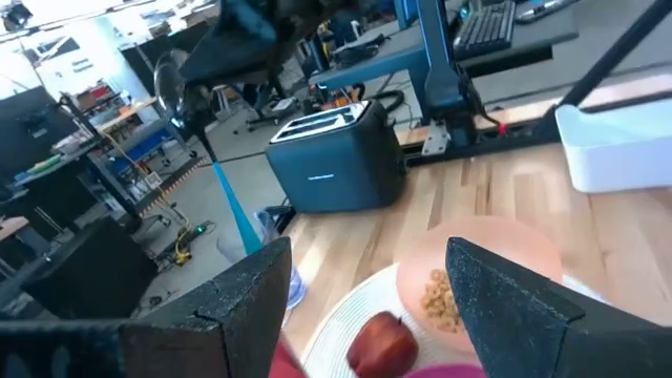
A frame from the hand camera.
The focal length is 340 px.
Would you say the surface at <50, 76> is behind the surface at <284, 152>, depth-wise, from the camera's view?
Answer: yes
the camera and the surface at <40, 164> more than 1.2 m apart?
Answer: yes
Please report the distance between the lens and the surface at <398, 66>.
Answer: Roughly 1.04 m.
